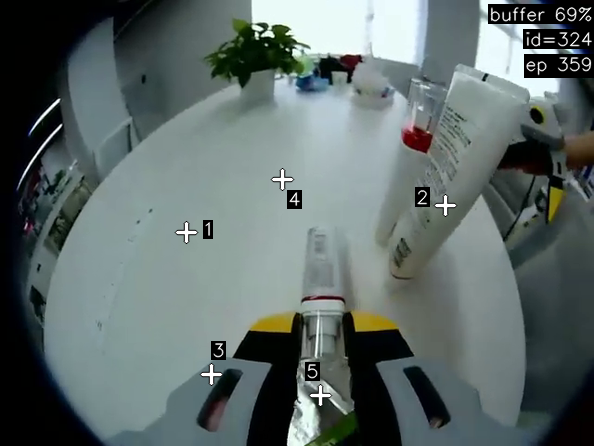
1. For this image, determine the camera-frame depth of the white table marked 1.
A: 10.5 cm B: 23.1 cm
B
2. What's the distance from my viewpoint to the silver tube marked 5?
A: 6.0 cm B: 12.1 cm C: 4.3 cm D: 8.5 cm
B
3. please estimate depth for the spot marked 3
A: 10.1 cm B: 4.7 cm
B
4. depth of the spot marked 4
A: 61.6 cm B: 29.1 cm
B
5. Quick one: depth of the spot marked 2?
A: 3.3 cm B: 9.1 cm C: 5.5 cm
B
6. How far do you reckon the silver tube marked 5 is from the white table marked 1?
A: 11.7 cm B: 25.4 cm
B
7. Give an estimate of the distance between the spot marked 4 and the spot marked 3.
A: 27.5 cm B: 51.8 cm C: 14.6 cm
A
